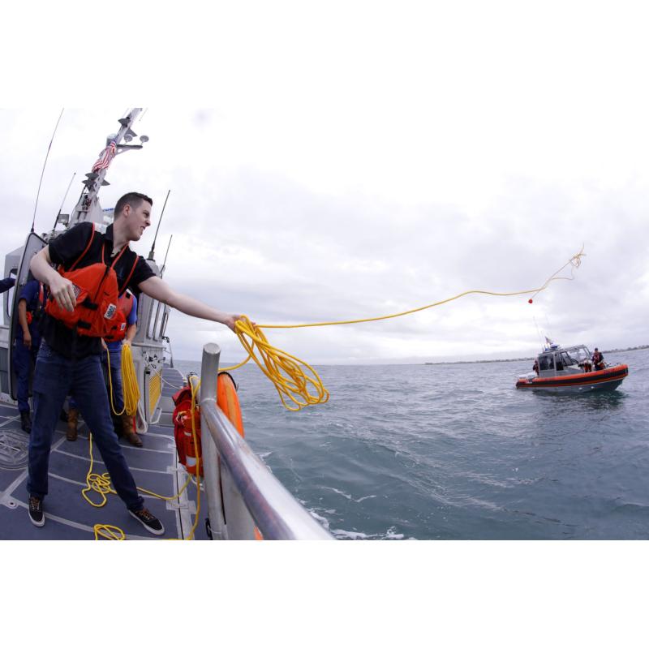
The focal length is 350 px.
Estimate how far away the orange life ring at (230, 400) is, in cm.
174.3
